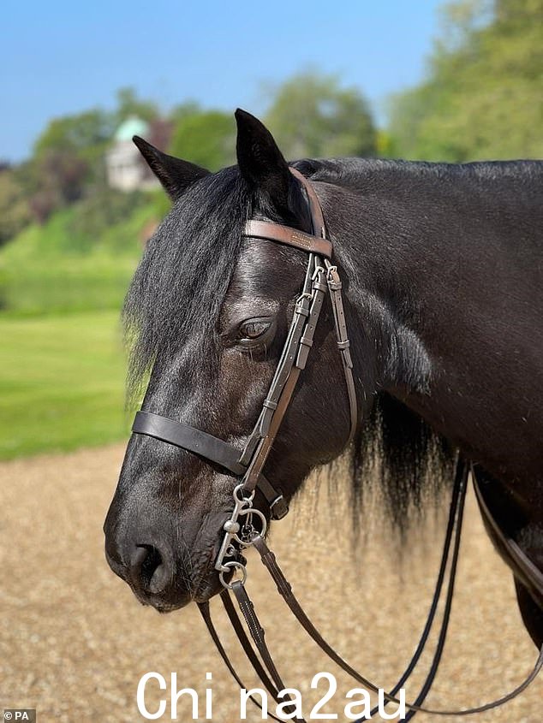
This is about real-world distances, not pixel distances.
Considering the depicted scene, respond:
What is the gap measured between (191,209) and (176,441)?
2.06 ft

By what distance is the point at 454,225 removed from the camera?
2.26 meters

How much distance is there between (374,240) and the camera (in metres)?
2.19

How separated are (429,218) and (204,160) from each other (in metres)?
46.5

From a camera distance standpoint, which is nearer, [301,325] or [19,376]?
[301,325]

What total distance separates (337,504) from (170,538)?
1.04 m

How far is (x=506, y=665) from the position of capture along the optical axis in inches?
202

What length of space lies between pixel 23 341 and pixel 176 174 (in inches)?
793

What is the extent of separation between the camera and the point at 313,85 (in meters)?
39.1

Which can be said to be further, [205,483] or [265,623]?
[265,623]

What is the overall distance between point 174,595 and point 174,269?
861mm

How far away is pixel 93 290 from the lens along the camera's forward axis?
43312 millimetres

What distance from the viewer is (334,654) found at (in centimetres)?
231

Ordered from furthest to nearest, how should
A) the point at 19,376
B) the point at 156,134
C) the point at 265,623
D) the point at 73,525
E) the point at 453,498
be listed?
the point at 156,134 > the point at 19,376 > the point at 73,525 > the point at 265,623 > the point at 453,498

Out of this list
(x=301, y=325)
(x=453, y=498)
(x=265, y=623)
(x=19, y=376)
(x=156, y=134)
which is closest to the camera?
(x=301, y=325)

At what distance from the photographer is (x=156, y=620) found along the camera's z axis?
242 inches

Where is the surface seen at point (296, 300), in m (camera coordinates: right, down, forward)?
(0.07, -0.16, 2.06)

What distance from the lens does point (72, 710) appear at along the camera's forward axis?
187 inches

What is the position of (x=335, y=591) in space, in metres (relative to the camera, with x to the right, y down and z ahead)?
(0.48, 1.73, 5.91)

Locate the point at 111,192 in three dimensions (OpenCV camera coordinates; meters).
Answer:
(-14.41, -15.23, 70.88)

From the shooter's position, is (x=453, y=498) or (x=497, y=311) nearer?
(x=497, y=311)

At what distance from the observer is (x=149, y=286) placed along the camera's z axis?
2115 millimetres

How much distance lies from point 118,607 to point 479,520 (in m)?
3.95
